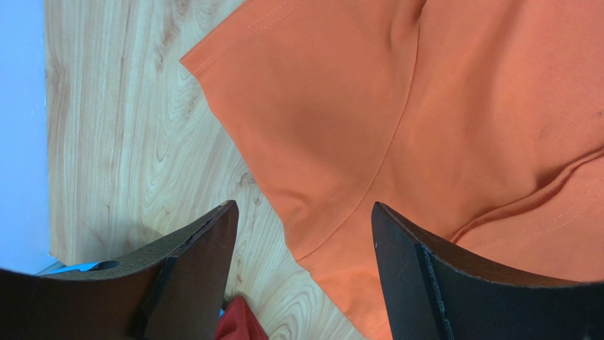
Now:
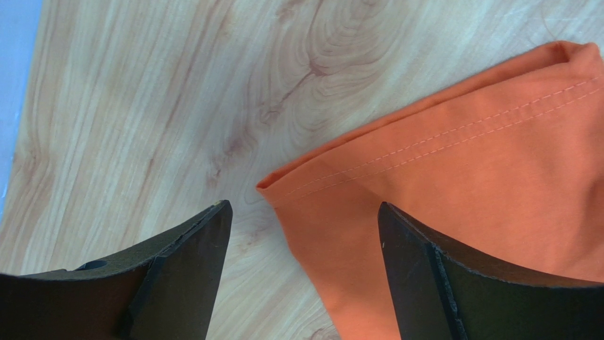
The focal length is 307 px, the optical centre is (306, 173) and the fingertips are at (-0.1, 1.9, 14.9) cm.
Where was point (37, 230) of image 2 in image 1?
[67, 128]
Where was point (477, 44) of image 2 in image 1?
out of view
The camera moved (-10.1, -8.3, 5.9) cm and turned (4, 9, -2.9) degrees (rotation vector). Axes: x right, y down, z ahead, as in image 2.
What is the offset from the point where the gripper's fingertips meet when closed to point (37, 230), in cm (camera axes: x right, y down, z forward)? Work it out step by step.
Same point in image 1: (67, 128)
Lens distortion: small
Without the rotation = (67, 128) rotated by (-4, -9, 2.9) degrees = (-16, 130)
Parallax in y = 130 - 230 = -100 px
Pixels from centre = 130 - 173 = -43 px
Depth = (focal length · move down - pixels from centre · move ahead) / parallax = (307 · (-8.3) - (-43) · 5.9) / (-100) = (-2548.1 - (-253.7)) / (-100) = -2294.4 / (-100) = 22.9 cm
Right of the camera ≈ -20.3 cm
Down from the camera ≈ 4.4 cm
Offset = (right, down, depth) - fingertips = (-20.3, 4.4, 22.9) - (-0.1, 1.9, 14.9) = (-20.2, 2.5, 8.0) cm
Between the fingers? no
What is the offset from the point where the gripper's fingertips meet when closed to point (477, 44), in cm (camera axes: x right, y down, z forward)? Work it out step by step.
Same point in image 1: out of view, so can't triangulate
Estimated depth ≈ 13.0 cm
Right of the camera = (x - centre x) · depth / focal length = (477 - 306) · 13.0 / 307 = 7.2 cm
Down from the camera = (y - centre y) · depth / focal length = (44 - 173) · 13.0 / 307 = -5.5 cm
Offset = (right, down, depth) - fingertips = (7.2, -5.5, 13.0) - (-0.1, 1.9, 14.9) = (7.3, -7.4, -1.9) cm
Between the fingers? no
